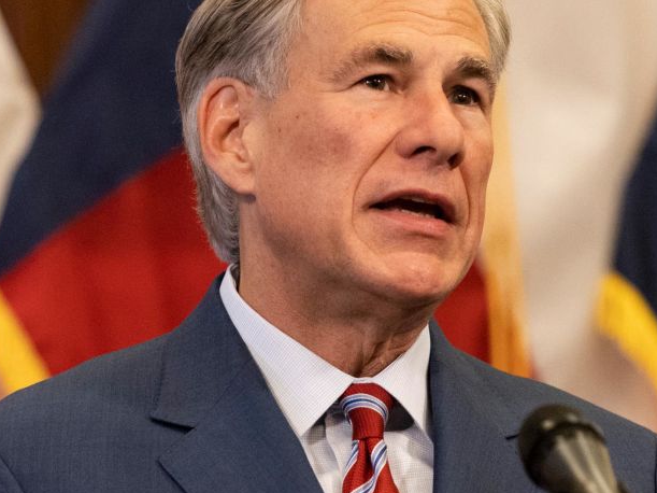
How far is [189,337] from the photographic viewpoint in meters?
3.68

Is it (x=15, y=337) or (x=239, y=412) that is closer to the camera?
(x=239, y=412)

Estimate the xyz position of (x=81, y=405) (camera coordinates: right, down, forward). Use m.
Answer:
(-0.28, 0.18, 3.43)

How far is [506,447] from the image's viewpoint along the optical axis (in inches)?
142

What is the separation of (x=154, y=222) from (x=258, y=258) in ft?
6.86

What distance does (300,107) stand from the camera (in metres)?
3.68

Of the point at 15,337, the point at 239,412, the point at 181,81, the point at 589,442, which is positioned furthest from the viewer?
the point at 15,337

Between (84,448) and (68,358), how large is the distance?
2278 millimetres

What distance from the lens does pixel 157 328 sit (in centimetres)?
583

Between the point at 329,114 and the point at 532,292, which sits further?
the point at 532,292

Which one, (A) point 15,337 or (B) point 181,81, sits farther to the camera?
(A) point 15,337

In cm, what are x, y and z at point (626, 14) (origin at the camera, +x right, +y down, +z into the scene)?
(63, -49, 632)

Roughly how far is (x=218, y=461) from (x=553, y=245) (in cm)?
295

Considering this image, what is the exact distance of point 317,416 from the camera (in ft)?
11.5

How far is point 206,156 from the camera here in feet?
12.7

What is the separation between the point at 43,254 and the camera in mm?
5583

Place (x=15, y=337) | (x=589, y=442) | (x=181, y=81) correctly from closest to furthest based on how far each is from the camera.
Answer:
(x=589, y=442) → (x=181, y=81) → (x=15, y=337)

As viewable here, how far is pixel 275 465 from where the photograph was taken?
331cm

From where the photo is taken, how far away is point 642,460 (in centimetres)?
375

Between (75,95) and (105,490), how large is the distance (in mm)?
2481

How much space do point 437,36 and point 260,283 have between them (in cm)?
39

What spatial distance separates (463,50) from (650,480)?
0.59 meters

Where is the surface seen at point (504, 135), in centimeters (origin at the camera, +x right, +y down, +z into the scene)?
(37, -23, 620)
